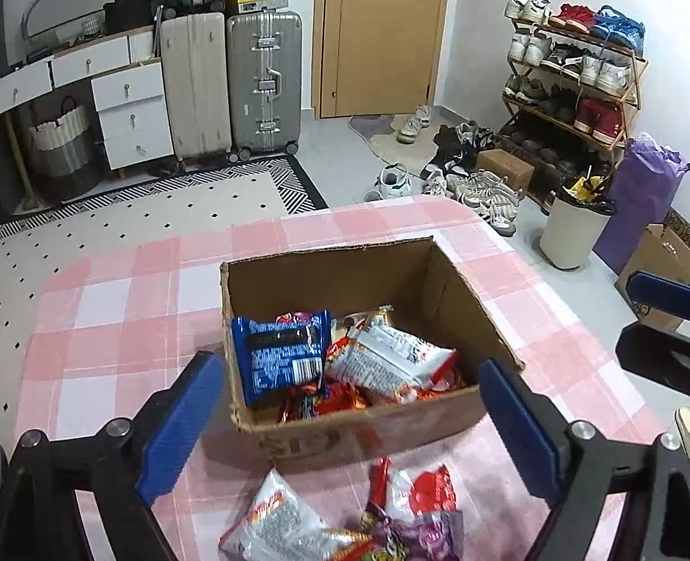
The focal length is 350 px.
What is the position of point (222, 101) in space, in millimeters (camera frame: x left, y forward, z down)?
(699, 1704, -999)

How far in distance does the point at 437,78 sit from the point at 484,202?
195.2 cm

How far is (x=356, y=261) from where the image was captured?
13.98 inches

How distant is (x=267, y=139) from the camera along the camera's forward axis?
6.414 ft

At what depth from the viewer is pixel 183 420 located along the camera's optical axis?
92mm

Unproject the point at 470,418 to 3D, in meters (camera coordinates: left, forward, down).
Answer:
(-0.115, 0.293, 0.129)

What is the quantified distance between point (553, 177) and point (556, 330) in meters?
1.79

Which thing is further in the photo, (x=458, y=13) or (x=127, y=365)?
(x=458, y=13)

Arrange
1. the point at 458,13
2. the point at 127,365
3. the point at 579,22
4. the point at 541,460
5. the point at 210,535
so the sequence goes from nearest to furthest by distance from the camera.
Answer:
the point at 541,460 → the point at 210,535 → the point at 127,365 → the point at 579,22 → the point at 458,13

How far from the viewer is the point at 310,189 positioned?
176.0 cm

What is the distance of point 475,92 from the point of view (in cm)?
262.9

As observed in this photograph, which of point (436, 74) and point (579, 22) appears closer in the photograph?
point (579, 22)

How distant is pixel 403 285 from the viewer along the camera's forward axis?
39.2cm

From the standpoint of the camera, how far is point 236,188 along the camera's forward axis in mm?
1748

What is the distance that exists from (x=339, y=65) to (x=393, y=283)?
2681 millimetres

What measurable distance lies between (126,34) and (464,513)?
213.3 cm

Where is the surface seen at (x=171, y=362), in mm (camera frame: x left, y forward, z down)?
(202, 366, 97)

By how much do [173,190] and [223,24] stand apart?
0.95m

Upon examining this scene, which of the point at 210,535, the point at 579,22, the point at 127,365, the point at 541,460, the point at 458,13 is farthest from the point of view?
the point at 458,13

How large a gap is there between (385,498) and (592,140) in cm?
202.1

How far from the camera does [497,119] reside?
249.4 centimetres

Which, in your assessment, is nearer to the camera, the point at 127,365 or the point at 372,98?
the point at 127,365

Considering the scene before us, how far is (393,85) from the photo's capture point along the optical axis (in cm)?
274.4
